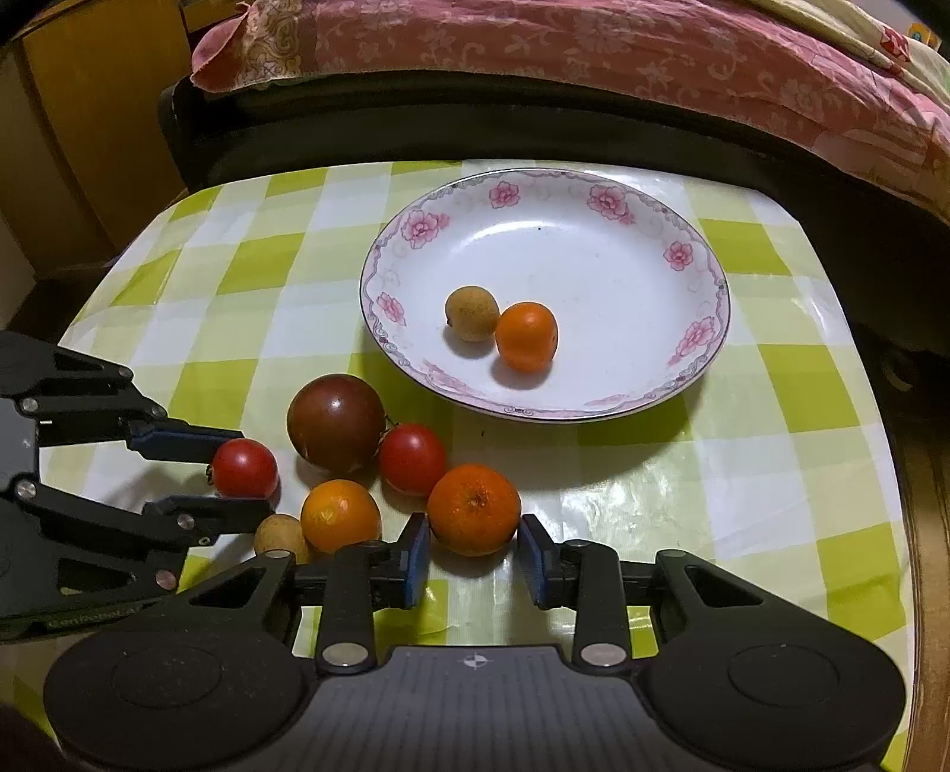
What depth does the camera see the small tan round fruit at (473,312) at in inches?

7.6 in.

Ignore everything else; how wide is the small tan round fruit at (473,312) in inches?

1.0 in.

